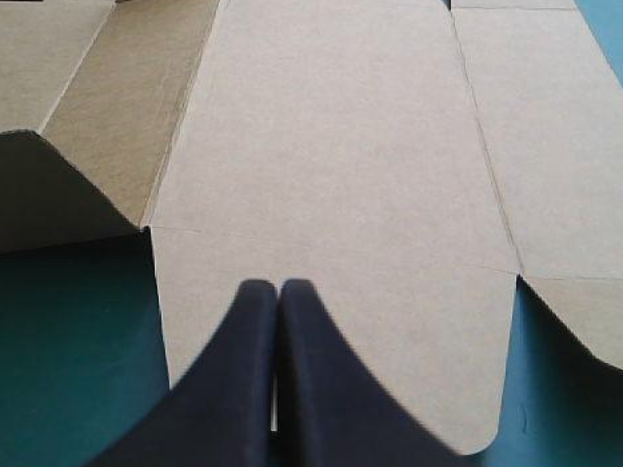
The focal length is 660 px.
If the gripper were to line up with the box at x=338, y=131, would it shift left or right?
Right
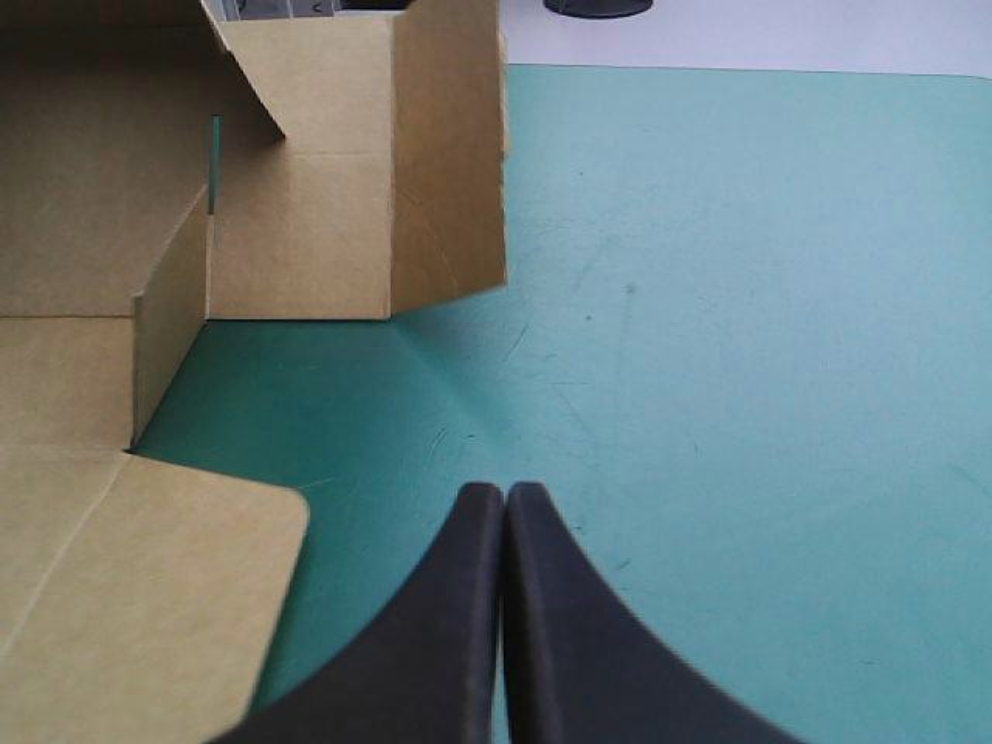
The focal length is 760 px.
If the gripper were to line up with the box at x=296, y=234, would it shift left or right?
Left
